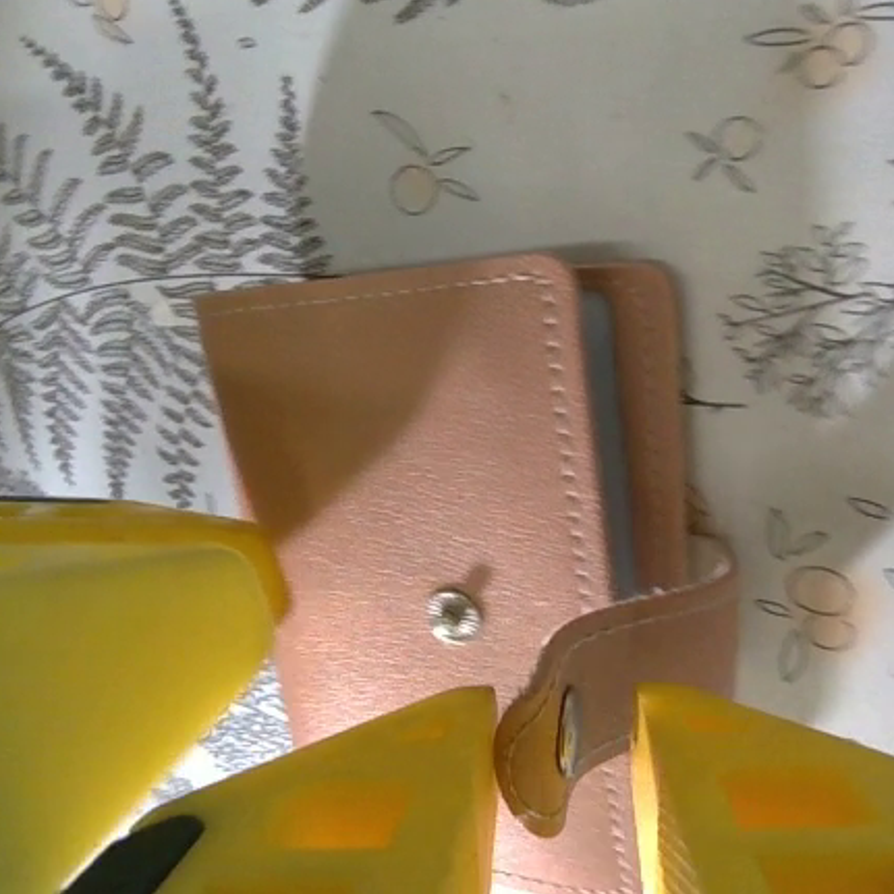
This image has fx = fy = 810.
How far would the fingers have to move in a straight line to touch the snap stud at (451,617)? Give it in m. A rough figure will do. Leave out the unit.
0.04
